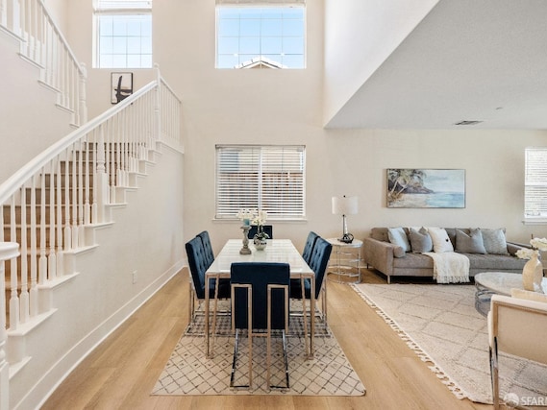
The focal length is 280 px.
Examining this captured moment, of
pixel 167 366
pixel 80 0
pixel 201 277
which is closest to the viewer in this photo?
pixel 167 366

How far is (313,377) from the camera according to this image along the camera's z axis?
7.02ft

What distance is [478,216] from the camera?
5348 mm

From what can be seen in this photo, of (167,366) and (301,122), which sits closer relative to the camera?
(167,366)

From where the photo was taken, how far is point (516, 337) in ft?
6.16

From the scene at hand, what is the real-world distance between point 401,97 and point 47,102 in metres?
4.09

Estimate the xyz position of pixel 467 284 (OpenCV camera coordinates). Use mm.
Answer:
(2921, 1205, 4450)

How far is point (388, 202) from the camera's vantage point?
5.27 metres

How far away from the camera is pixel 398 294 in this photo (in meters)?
3.99

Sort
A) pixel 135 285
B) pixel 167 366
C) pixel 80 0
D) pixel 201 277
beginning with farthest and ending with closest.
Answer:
pixel 80 0, pixel 135 285, pixel 201 277, pixel 167 366

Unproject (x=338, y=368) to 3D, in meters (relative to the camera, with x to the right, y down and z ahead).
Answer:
(0.51, 1.28, 2.26)

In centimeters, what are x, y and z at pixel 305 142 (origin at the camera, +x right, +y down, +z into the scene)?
(56, -113, 520)

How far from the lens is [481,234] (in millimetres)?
4897

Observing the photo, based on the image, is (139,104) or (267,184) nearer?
(139,104)

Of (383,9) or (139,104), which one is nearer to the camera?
(383,9)

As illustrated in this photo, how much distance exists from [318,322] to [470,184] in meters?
4.16

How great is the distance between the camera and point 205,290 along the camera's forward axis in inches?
100

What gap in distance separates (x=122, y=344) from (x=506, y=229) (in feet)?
20.7

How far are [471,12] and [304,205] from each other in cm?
366

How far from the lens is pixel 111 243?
270cm

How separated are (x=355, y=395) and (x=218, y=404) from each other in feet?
3.03

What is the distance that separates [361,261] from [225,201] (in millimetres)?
2730

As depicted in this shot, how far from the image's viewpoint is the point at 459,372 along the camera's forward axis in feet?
7.43
